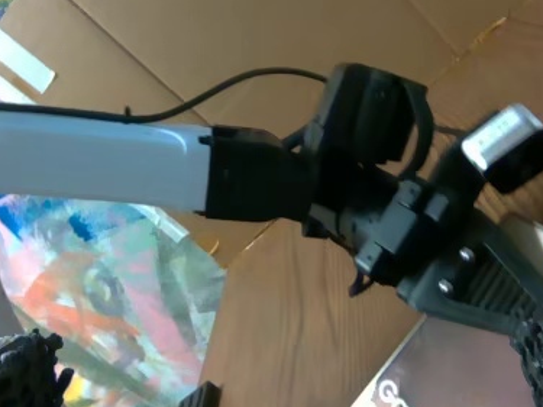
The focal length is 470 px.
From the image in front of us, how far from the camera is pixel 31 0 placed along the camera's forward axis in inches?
30.69

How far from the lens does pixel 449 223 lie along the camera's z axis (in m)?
0.26

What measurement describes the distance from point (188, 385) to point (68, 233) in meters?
0.47

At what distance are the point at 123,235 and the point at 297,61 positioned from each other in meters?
0.51

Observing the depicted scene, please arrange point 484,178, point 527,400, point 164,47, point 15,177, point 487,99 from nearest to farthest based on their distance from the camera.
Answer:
point 527,400
point 484,178
point 15,177
point 487,99
point 164,47

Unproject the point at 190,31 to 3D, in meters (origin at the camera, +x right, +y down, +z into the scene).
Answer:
(-0.136, -0.289, 0.775)

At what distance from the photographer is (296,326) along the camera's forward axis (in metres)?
0.58

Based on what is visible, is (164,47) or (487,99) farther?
(164,47)

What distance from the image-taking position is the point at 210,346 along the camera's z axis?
754 millimetres

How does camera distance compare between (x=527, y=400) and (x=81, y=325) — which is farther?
(x=81, y=325)

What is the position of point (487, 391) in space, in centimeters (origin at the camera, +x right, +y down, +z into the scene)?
(11.3, 9.8, 24.7)

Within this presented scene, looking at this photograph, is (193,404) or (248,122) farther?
(248,122)

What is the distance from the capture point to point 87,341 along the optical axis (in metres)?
1.13

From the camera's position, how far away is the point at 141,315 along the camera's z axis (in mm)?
1076

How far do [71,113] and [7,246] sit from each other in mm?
862

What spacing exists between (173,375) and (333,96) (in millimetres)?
995

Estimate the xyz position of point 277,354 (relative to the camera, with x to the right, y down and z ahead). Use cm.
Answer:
(0.7, 18.1, 57.2)

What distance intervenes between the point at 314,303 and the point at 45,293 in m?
0.76

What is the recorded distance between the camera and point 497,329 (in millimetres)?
240

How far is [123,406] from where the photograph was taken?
1.21m

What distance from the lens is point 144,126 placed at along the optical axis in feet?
1.00

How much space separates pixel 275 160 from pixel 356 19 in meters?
0.52

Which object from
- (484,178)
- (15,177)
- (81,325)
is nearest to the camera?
(484,178)
